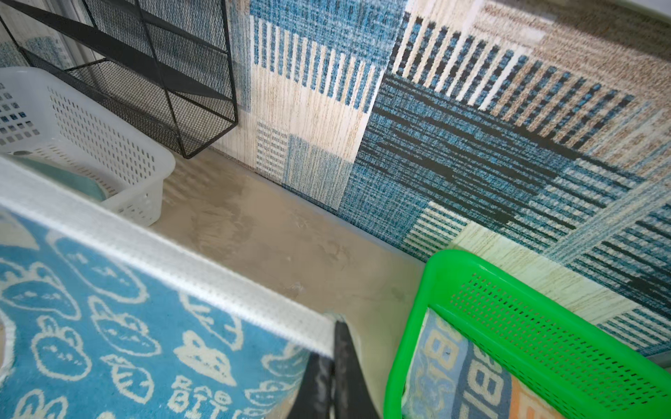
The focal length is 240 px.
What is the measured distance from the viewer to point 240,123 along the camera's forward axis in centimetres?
46.4

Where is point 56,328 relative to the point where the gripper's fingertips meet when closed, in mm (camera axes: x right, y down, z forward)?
(-159, 16, 42)

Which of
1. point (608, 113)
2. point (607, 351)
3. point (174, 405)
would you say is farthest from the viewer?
point (607, 351)

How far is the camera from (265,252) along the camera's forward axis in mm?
379

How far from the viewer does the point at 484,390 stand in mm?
293

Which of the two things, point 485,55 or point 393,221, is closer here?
point 485,55

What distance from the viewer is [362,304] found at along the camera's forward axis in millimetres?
359

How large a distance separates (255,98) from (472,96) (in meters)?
0.339

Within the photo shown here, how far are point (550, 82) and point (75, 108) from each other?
2.124ft

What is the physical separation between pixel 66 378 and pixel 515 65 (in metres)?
0.475

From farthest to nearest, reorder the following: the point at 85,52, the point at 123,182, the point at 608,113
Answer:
the point at 85,52, the point at 123,182, the point at 608,113

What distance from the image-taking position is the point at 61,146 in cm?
41.7

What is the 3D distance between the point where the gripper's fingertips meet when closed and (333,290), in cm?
27.8

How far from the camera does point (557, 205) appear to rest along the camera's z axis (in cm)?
31.9

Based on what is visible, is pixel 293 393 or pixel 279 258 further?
pixel 279 258

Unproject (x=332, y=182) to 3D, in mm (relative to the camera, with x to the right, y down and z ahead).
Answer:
(2, -43, 453)

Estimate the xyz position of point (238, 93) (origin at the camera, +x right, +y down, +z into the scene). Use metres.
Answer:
(-0.169, -0.193, 0.429)

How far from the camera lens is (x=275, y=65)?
37.2 centimetres

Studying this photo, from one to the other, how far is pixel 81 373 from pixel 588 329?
514mm

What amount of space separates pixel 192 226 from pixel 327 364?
37.9 cm

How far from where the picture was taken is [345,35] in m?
0.309

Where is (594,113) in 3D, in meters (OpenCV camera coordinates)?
(0.282, -0.094, 0.253)

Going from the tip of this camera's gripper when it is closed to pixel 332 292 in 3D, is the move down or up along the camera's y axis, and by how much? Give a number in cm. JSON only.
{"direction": "down", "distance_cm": 7.3}

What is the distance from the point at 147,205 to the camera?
1.058 ft

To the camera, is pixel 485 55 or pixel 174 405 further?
pixel 485 55

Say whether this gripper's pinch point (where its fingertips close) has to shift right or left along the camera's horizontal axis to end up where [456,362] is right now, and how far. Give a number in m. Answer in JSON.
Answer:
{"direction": "right", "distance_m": 0.163}

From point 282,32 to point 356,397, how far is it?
1.320ft
